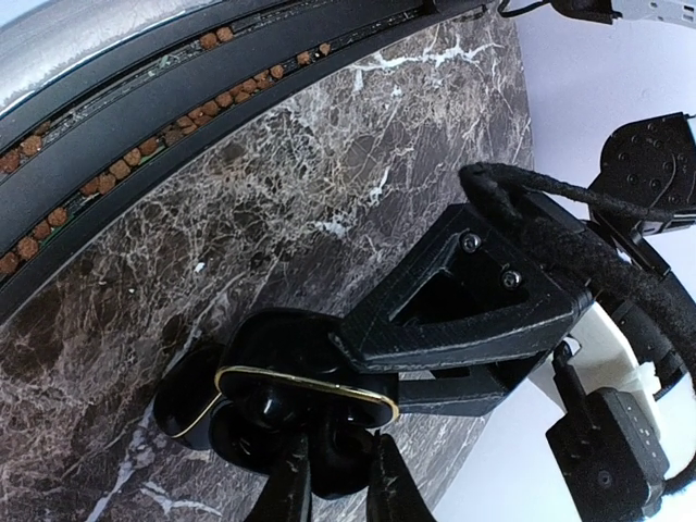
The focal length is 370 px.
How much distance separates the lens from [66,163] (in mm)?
110

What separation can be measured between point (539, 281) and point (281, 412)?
0.310 ft

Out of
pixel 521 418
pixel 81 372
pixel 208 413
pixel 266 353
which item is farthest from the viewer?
pixel 521 418

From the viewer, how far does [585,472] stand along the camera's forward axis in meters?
0.10

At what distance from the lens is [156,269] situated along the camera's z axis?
0.15m

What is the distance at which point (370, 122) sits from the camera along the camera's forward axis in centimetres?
22.6

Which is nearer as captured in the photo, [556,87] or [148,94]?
[148,94]

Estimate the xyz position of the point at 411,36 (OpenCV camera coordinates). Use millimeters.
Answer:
(55, -168, 240)

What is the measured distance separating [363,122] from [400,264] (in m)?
0.13

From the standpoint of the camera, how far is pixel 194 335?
0.547 feet

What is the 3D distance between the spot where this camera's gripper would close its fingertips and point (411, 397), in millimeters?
39

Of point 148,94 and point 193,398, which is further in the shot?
point 193,398

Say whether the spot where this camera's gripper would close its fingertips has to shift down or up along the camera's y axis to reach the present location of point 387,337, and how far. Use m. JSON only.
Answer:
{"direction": "up", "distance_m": 0.031}

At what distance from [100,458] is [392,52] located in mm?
295

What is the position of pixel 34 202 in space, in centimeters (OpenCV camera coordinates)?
(-11.0, -2.2, 10.4)

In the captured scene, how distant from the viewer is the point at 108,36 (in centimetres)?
10.5

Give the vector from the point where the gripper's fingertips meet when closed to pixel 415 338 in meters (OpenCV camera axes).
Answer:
(0.022, -0.030, 0.009)

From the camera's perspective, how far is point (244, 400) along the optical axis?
9.8 centimetres

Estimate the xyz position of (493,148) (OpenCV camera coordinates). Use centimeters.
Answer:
(17.7, -12.9, 38.7)

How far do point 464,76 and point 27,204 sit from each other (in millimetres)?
348

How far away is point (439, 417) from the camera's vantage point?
441 mm

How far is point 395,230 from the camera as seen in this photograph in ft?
0.89

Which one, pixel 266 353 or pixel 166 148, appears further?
pixel 166 148

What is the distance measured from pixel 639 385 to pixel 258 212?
0.19m

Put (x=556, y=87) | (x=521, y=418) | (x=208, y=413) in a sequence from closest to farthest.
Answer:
(x=208, y=413) < (x=556, y=87) < (x=521, y=418)

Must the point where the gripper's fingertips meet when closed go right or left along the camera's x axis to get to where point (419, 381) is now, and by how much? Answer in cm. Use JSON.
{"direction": "right", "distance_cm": 2.9}

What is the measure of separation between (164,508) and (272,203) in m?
0.18
